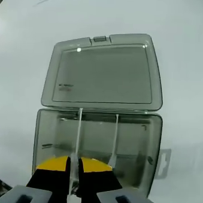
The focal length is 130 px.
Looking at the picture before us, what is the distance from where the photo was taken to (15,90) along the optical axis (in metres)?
0.233

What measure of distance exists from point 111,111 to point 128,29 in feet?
0.532

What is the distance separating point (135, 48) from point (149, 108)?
9.1cm

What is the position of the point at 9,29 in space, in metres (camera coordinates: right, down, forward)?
(-0.312, -0.263, 0.307)

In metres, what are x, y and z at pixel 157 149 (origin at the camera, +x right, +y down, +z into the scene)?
(0.064, 0.052, 0.122)

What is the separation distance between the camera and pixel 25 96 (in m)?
0.223

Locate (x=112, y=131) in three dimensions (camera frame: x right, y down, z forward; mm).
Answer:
(16, 43, 178)

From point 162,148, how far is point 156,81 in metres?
0.092

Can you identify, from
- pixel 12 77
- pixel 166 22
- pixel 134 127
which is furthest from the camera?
pixel 12 77

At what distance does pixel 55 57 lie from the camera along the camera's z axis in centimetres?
19.1

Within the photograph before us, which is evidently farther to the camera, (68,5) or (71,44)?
(68,5)

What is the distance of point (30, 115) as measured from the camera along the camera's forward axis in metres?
0.212

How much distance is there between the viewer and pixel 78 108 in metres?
0.161

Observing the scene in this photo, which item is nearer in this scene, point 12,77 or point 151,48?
point 151,48

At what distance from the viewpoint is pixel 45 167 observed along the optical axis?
0.263 ft

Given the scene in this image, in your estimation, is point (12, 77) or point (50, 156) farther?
point (12, 77)

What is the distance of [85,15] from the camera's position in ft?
0.777

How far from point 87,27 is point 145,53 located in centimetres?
13.5

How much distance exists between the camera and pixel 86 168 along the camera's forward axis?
0.294ft

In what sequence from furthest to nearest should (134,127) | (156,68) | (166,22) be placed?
(166,22)
(134,127)
(156,68)

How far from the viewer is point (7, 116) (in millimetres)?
224

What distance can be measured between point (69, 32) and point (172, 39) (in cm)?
20.8

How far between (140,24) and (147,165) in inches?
9.33
